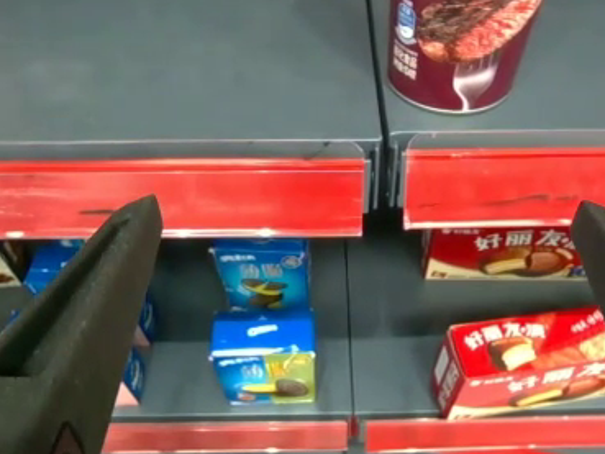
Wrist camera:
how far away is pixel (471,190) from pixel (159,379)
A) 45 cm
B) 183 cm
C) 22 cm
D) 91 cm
A) 45 cm
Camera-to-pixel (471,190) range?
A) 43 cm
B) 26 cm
B) 26 cm
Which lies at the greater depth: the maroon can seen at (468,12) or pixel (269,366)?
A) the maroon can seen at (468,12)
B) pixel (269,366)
B) pixel (269,366)
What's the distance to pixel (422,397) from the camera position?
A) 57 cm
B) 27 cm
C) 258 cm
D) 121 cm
A) 57 cm
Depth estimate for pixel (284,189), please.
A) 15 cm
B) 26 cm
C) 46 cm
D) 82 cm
B) 26 cm
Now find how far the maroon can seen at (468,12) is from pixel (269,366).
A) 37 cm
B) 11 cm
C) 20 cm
A) 37 cm
